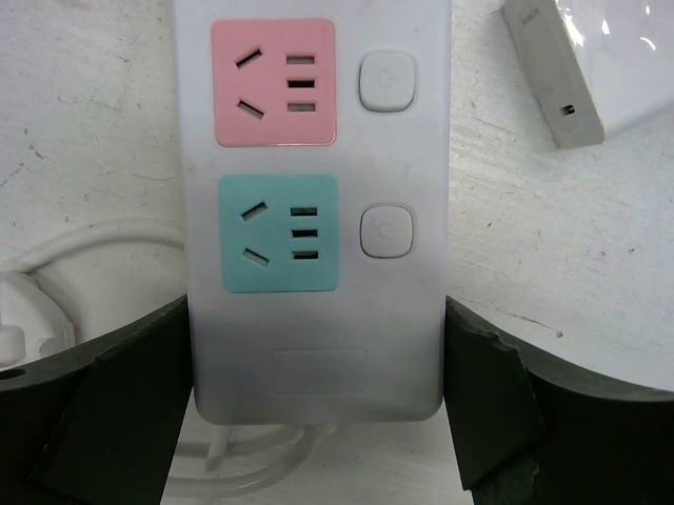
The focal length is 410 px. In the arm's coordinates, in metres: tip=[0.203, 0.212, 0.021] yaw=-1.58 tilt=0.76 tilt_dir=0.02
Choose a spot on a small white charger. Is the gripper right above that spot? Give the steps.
Small white charger: pixel (597, 58)
Going straight down, the gripper lands at: (319, 304)
Gap right in the picture ≈ 0.081 m
Gap up in the picture ≈ 0.080 m
Picture right, in the arm's axes = (cos(yaw), sin(yaw)) = (cos(-1.58), sin(-1.58)) = (-0.009, -1.000)
Picture up, in the arm's axes = (-sin(yaw), cos(yaw)) = (1.000, -0.009)
Move = gap right × picture right + gap up × picture up = 0.081 × (-0.009, -1.000) + 0.080 × (1.000, -0.009) = (0.079, -0.082) m
New position = tip + move = (0.203, 0.212) + (0.079, -0.082) = (0.282, 0.130) m
Distance to move = √(0.079² + (-0.082)²) = 0.114 m
Lined up (within 0.02 m)? 0.114 ≥ 0.02, so no
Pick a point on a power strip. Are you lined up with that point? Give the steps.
Power strip: pixel (314, 100)
Going straight down, the gripper lands at: (319, 304)
Gap right in the picture ≈ 0.000 m
Gap up in the picture ≈ 0.065 m
Picture right, in the arm's axes = (cos(yaw), sin(yaw)) = (cos(-1.58), sin(-1.58)) = (-0.009, -1.000)
Picture up, in the arm's axes = (-sin(yaw), cos(yaw)) = (1.000, -0.009)
Move = gap right × picture right + gap up × picture up = 0.000 × (-0.009, -1.000) + 0.065 × (1.000, -0.009) = (0.065, -0.001) m
New position = tip + move = (0.203, 0.212) + (0.065, -0.001) = (0.268, 0.211) m
Distance to move = √(0.065² + (-0.001)²) = 0.065 m
Lined up (within 0.02 m)? 0.065 ≥ 0.02, so no
